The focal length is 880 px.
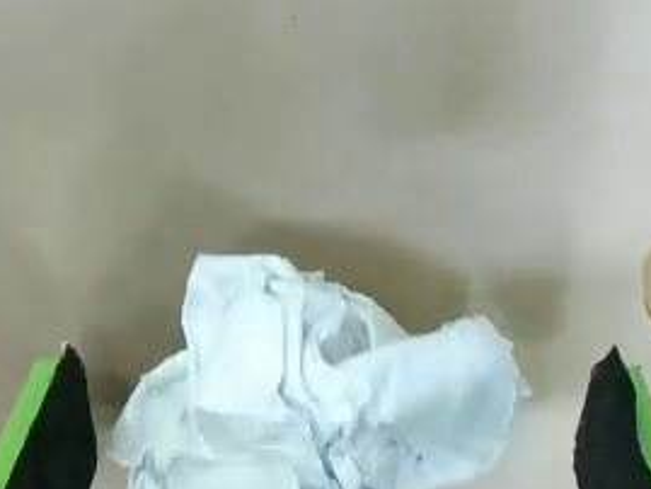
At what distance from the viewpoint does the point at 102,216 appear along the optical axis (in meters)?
0.138

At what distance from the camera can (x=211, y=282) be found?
13.4 centimetres

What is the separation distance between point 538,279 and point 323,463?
5.0 cm

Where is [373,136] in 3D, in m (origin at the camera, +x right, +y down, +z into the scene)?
(0.008, -0.017, 0.137)

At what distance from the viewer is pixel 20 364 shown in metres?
0.147

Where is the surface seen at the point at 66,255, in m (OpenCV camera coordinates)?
(-0.042, 0.002, 0.140)

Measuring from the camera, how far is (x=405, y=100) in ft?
0.444

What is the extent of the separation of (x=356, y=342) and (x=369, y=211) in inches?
0.85

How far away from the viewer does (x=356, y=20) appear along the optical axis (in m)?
0.130

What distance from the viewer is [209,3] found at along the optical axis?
0.414 ft

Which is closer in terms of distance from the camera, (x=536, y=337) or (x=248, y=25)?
(x=248, y=25)

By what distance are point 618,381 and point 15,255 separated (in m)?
0.098

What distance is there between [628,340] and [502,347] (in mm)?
35

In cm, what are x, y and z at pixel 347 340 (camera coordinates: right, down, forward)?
(0.3, 1.5, 13.5)

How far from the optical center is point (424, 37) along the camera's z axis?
0.132m

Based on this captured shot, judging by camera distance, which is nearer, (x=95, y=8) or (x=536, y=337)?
(x=95, y=8)

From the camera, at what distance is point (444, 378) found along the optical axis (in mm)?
134

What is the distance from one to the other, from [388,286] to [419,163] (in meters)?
0.022

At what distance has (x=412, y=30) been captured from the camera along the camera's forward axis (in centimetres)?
13.1
